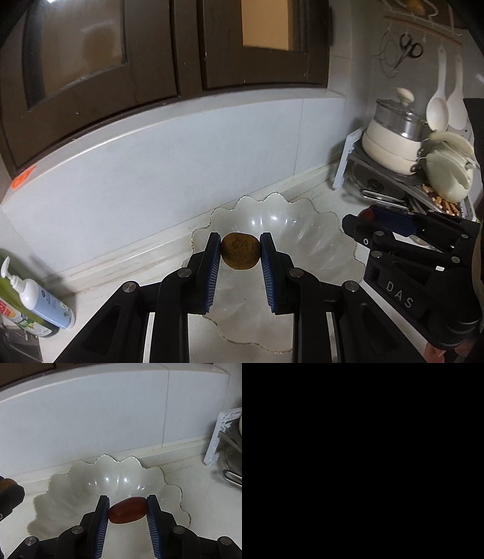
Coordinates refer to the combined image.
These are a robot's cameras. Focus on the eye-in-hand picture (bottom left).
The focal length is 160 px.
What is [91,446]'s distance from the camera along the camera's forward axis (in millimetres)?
346

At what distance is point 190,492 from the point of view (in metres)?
0.353

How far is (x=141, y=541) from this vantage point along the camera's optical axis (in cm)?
27.0

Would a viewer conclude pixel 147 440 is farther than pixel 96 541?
Yes

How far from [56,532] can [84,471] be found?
0.147 m

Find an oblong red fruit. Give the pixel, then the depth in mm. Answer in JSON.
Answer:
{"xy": [127, 509], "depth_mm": 111}

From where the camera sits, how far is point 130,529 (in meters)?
0.293

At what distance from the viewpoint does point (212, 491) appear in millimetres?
346

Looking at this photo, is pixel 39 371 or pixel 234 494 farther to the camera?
pixel 234 494

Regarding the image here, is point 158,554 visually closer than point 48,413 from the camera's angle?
Yes

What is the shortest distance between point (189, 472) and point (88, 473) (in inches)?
10.16

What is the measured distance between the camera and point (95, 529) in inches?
3.22

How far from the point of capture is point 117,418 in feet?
1.041

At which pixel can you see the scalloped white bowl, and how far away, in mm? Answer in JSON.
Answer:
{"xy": [63, 499], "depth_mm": 324}

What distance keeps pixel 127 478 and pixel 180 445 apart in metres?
0.176

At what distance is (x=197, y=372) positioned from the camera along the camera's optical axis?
27.8 centimetres

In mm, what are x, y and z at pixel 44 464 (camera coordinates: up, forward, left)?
(-9, 345, 179)

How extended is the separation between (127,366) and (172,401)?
12.1cm

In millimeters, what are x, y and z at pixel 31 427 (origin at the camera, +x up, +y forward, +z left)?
(65, 276, 177)
